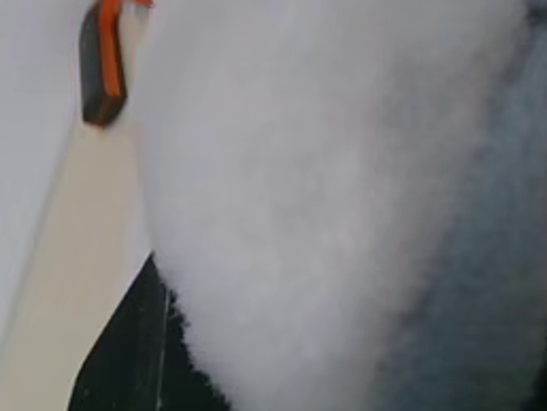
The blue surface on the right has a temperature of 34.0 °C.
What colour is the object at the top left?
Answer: It is orange and dark grey.
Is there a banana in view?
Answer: No
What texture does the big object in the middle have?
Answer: Soft and fluffy
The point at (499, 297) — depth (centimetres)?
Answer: 6
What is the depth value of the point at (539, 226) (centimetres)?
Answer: 6
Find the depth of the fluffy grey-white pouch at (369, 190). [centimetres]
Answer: 6
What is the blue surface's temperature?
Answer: 34.0 °C
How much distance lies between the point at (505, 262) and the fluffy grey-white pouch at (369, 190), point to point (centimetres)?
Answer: 1
